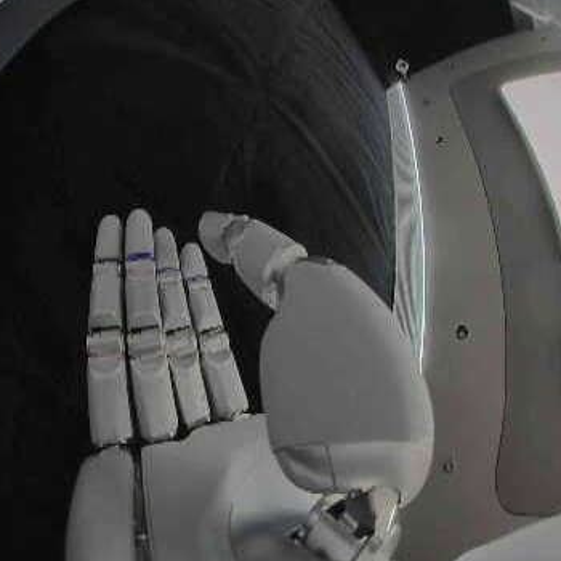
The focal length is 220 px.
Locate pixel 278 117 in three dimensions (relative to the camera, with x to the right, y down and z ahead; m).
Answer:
(0.004, -0.585, 0.874)

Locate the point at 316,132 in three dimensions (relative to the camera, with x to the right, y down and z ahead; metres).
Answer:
(0.207, -0.633, 1.059)

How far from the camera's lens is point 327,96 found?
1192 millimetres

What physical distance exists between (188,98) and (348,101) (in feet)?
4.207

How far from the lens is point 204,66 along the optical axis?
2.052ft

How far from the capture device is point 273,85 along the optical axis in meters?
0.871

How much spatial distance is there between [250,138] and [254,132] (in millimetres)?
34

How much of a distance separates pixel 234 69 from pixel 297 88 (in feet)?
1.312

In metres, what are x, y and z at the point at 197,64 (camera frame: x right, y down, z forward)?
(-0.277, -0.642, 0.606)

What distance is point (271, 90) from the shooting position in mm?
860

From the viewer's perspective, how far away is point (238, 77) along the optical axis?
73.4cm

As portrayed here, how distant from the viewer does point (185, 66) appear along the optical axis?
22.43 inches

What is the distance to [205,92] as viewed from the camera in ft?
2.073

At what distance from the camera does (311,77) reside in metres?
1.095

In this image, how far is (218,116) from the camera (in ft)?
2.192
